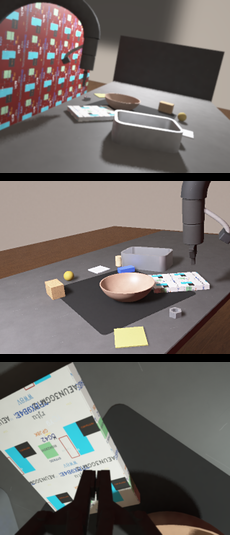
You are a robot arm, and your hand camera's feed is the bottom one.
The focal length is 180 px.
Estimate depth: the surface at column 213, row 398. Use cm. Approx. 18 centimetres.
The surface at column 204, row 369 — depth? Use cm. Approx. 17 centimetres.
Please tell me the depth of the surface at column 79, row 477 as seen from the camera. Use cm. Approx. 24 centimetres.
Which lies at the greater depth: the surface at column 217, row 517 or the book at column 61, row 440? The surface at column 217, row 517.
